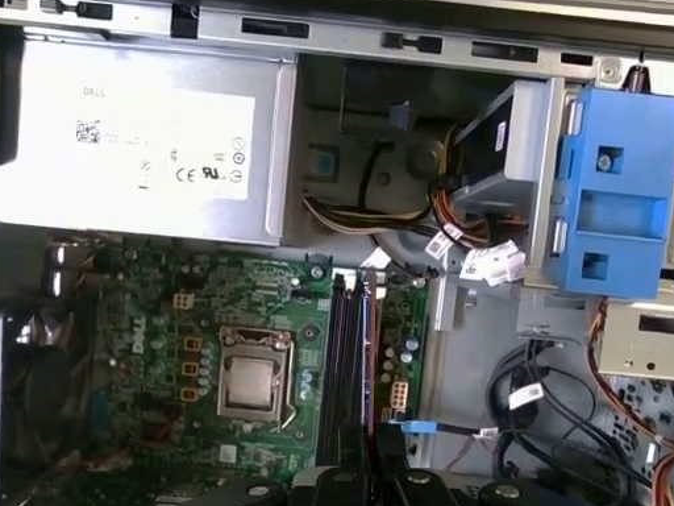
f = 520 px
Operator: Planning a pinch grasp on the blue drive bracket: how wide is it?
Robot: approximately 0.046 meters
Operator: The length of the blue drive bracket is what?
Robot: approximately 0.081 meters
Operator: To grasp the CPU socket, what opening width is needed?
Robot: approximately 0.049 meters
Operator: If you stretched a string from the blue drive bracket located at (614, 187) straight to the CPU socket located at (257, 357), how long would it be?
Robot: approximately 0.246 meters
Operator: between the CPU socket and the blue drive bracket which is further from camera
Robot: the CPU socket
